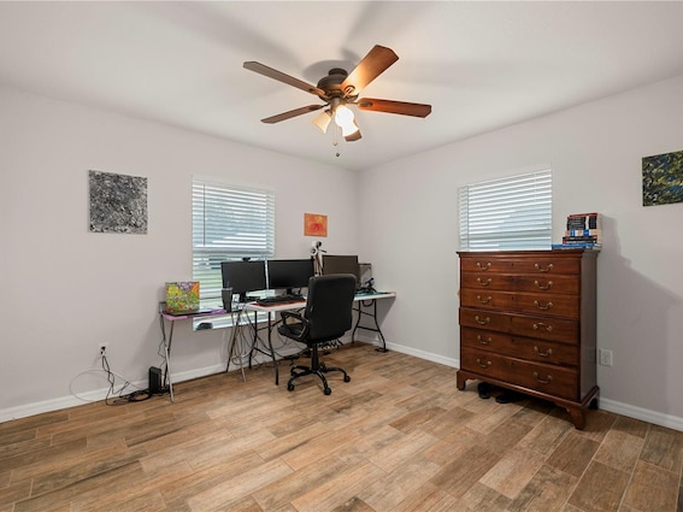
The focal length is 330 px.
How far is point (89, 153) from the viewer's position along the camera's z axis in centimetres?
300

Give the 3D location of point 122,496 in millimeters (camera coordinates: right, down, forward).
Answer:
(-1138, 1257, 1800)

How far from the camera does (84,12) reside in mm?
1852

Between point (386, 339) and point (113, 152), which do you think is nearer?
point (113, 152)

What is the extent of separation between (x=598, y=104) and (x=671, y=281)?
151 cm

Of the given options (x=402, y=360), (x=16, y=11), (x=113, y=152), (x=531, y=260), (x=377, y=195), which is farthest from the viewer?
(x=377, y=195)

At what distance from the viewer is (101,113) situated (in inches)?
120

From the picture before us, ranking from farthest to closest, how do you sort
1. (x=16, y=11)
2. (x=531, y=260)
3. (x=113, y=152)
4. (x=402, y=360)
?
1. (x=402, y=360)
2. (x=113, y=152)
3. (x=531, y=260)
4. (x=16, y=11)

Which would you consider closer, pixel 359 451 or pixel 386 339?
pixel 359 451

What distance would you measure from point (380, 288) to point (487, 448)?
8.82 feet

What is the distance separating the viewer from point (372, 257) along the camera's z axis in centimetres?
477

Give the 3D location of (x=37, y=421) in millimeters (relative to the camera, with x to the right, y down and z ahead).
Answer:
(-2309, 1259, 2666)

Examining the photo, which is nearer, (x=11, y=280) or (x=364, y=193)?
(x=11, y=280)

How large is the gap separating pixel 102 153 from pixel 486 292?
359 cm

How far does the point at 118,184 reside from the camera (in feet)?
10.2

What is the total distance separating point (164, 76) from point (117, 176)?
1140 millimetres

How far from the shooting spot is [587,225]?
2.59 meters

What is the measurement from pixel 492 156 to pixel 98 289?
3934 millimetres

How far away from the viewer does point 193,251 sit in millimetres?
3561

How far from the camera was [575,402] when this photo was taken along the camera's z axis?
2318mm

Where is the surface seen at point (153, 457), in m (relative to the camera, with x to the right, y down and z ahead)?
(-1.17, 1.26, 2.15)

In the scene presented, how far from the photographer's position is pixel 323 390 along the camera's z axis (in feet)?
10.1

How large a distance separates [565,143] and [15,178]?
14.8 ft
